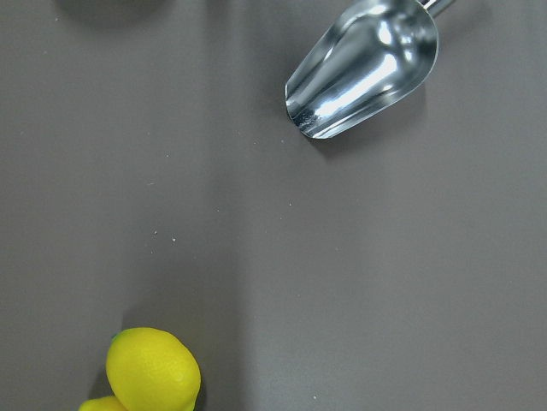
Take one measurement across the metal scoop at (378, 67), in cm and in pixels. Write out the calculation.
Actual span ~ 9.5 cm
Endpoints: (331, 25), (408, 94)
Apparent span = sqrt((408 - 331)**2 + (94 - 25)**2) = 103 px
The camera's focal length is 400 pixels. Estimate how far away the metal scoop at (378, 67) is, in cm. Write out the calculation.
Depth = focal length * actual span / apparent span = 400 * 9.5 / 103 = 36.9 cm
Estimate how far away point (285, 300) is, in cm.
37.5
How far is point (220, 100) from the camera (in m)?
0.39
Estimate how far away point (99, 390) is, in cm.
37.6
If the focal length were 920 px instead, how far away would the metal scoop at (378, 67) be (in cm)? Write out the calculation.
Depth = focal length * actual span / apparent span = 920 * 9.5 / 103 = 84.9 cm
